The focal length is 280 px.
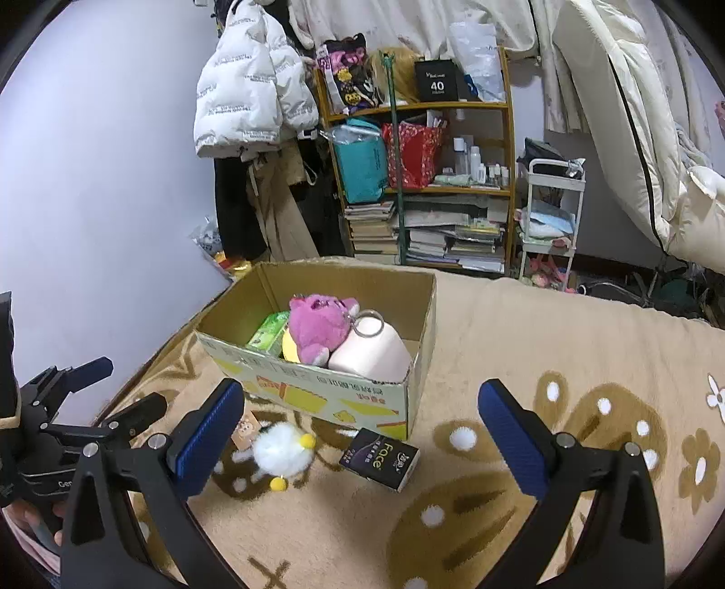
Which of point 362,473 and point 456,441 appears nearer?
point 362,473

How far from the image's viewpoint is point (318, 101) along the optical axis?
0.860 m

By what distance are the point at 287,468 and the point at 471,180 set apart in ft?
3.446

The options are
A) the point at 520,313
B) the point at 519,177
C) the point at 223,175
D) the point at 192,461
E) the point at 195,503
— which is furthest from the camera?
the point at 223,175

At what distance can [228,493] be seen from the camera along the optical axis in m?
0.228

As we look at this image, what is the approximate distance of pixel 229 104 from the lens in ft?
2.079

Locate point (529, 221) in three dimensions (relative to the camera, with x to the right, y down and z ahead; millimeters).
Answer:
(536, -253, 750)

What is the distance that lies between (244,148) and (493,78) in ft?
2.928

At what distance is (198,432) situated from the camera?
0.223 ft

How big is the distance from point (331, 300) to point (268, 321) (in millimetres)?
197

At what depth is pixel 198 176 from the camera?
1.038 metres

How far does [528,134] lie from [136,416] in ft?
4.536

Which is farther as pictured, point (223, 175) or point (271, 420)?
point (223, 175)

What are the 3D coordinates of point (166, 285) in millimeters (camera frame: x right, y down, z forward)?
(-873, -68, 1028)

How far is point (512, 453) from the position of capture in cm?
7.1

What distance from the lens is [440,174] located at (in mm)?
1003

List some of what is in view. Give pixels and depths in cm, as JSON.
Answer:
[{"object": "white fluffy toy", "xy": [283, 448], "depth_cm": 24.0}, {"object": "pale pink roll", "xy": [372, 356], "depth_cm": 21.1}, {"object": "pink plush", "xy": [321, 326], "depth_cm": 21.0}, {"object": "green pack", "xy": [268, 334], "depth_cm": 35.3}, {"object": "wooden shelf", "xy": [472, 191], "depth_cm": 90.9}, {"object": "white cart", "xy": [550, 217], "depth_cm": 77.5}]

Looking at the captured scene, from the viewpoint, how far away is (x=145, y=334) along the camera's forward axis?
0.960 metres
